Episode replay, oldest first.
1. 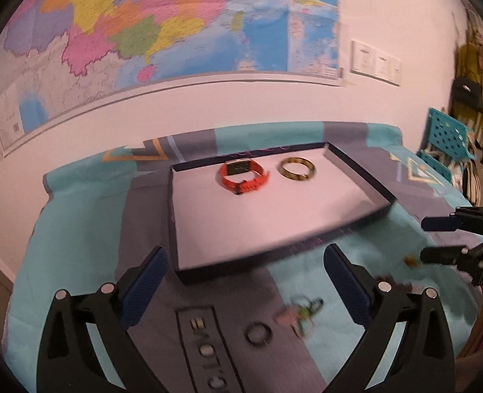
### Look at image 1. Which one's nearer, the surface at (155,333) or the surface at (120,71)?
surface at (155,333)

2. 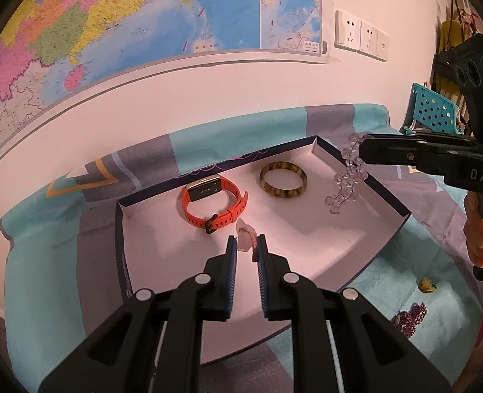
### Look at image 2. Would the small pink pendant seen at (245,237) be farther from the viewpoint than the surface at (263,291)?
Yep

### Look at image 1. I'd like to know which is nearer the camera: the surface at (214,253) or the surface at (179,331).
surface at (179,331)

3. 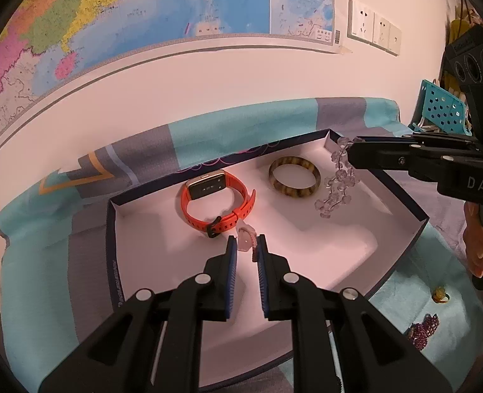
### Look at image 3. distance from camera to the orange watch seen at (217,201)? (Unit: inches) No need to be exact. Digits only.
8

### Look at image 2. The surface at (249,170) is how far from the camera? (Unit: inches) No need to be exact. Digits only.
10

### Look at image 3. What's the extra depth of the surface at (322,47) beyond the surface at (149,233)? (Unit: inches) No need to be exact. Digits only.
3

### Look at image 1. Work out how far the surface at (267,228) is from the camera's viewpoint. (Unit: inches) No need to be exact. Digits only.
9

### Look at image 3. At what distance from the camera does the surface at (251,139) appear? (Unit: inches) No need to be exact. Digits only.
11

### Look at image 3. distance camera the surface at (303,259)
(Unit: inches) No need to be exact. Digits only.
6

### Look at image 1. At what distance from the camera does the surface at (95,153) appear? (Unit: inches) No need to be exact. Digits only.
13

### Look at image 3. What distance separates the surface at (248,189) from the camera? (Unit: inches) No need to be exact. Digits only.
8

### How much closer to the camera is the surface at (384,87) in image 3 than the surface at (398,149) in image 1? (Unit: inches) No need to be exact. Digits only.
2

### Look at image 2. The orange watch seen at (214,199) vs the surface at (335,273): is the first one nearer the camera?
Nope

